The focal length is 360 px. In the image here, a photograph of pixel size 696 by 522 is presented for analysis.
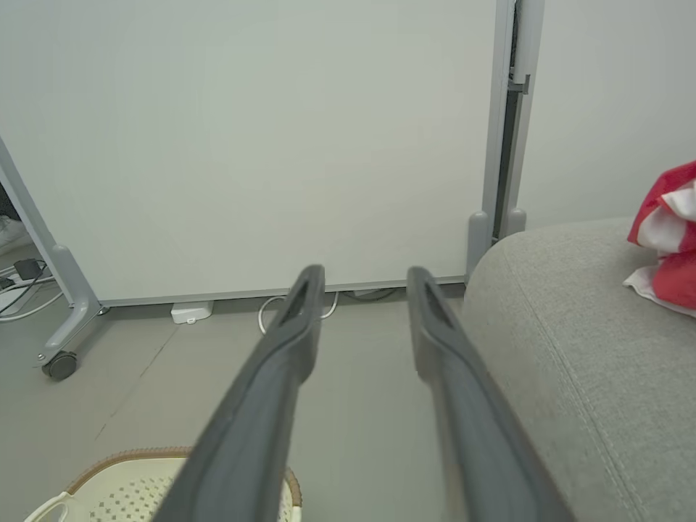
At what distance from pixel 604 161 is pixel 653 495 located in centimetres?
67.7

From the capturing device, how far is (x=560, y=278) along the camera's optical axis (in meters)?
0.343

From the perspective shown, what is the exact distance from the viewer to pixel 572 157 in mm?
666

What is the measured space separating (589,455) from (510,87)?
2.011 ft

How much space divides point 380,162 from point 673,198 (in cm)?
50.7

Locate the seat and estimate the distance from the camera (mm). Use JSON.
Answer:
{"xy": [596, 378], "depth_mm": 247}

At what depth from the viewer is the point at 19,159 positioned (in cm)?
73.5

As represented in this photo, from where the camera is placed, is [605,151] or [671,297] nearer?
[671,297]

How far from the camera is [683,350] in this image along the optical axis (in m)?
0.234

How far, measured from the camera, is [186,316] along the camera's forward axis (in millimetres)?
926

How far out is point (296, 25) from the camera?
584mm

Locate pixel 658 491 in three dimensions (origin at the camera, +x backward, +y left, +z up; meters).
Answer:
(-0.180, -0.174, -0.130)

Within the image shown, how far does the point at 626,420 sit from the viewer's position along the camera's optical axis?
21.6 centimetres

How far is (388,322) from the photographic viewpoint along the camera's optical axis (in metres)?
0.839

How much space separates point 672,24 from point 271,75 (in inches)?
27.25

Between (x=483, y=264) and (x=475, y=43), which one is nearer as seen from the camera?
(x=483, y=264)

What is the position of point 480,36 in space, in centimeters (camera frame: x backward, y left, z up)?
(-57.3, -22.2, 37.8)

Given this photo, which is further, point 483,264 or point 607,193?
point 607,193
